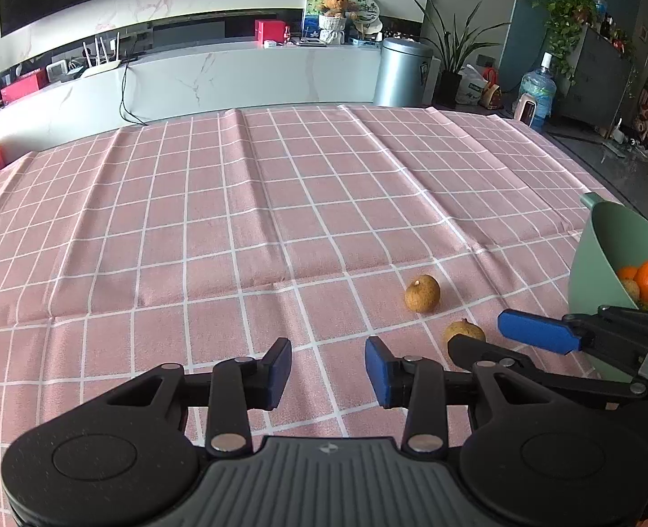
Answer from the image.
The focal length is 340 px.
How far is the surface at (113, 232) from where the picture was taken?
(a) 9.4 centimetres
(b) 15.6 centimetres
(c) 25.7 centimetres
c
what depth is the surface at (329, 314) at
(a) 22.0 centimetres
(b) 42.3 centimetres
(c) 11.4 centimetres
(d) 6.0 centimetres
a
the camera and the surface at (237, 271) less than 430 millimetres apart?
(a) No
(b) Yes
b
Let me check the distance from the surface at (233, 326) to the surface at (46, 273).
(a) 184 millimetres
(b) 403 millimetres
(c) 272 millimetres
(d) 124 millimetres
a
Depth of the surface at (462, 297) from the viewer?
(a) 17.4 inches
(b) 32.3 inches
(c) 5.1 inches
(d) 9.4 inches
d
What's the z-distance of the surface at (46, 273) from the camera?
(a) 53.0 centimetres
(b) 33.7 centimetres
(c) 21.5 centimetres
c
